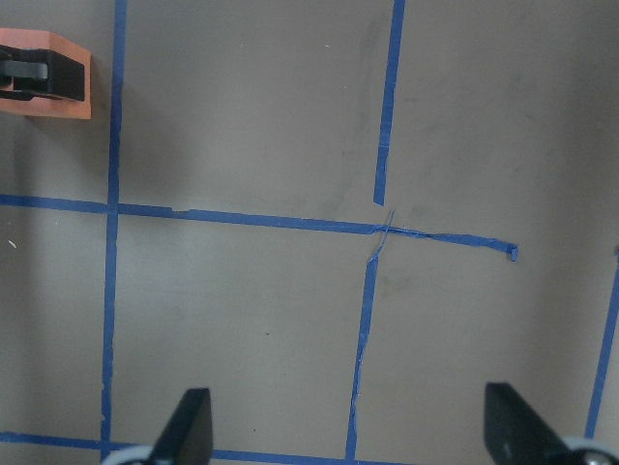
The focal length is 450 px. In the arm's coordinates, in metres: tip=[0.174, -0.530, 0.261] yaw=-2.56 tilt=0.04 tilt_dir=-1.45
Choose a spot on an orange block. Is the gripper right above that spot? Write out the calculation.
Orange block: at (12, 38)
Where the gripper would land: (322, 275)
Error right in the picture ~ -0.232 m
Error up in the picture ~ 0.198 m
Picture right, in the arm's axes = (cos(yaw), sin(yaw)) = (cos(-2.56), sin(-2.56)) = (-0.836, -0.549)
Picture up, in the arm's axes = (-sin(yaw), cos(yaw)) = (0.549, -0.836)
Move = error right * picture right + error up * picture up = -0.232 * (-0.836, -0.549) + 0.198 * (0.549, -0.836) = (0.303, -0.038) m
Goal = tip + move = (0.174, -0.530) + (0.303, -0.038) = (0.477, -0.568) m
Distance to move = sqrt(0.303**2 + (-0.038)**2) = 0.305 m
Lined up (within 0.02 m)? 0.305 >= 0.02, so no
